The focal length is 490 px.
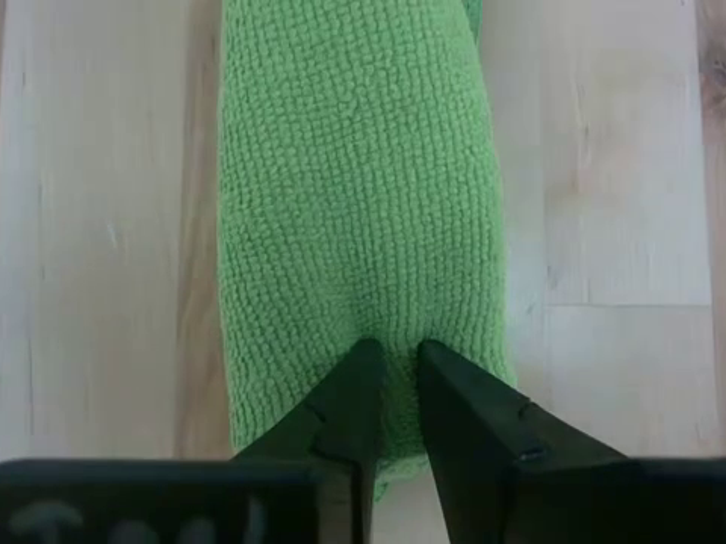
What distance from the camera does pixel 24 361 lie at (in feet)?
0.344

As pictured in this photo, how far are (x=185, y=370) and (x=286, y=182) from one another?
0.047 meters

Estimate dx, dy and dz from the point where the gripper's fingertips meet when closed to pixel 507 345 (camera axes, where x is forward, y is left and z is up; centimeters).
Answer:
(0.0, -2.4, 0.3)

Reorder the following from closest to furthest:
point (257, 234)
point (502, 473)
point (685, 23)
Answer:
point (502, 473), point (257, 234), point (685, 23)

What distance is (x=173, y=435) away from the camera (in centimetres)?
10.7

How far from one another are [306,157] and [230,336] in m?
0.041

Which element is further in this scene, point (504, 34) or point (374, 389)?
point (504, 34)

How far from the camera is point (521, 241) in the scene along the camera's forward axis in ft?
0.385

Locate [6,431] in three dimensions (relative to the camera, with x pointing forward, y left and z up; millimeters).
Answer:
(103, 77, -35)

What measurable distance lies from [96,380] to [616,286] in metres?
0.122

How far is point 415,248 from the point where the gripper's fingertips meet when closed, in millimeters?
25

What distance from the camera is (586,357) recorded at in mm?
117

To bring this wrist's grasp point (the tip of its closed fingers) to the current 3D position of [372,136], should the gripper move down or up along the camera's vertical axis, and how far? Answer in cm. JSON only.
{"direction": "up", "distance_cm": 4.7}

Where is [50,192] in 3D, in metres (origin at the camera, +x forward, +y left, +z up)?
(0.108, 0.070, 0.018)

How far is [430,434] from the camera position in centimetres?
9.5

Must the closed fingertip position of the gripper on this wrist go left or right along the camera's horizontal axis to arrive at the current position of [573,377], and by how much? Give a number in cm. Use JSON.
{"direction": "right", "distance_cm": 4.2}

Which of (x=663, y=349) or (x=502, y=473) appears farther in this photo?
(x=663, y=349)

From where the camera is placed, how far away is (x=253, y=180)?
0.340 ft

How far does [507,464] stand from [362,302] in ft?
0.159

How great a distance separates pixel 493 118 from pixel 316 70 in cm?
4.4

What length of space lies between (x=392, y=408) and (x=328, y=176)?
0.165ft

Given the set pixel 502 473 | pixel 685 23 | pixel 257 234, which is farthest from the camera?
pixel 685 23

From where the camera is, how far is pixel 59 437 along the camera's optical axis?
0.104 meters

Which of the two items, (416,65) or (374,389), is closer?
(374,389)

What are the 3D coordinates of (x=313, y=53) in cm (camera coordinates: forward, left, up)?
(10.5, 1.1, 4.7)

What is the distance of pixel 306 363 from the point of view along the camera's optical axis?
101 mm

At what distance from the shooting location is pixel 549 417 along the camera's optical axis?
71 mm
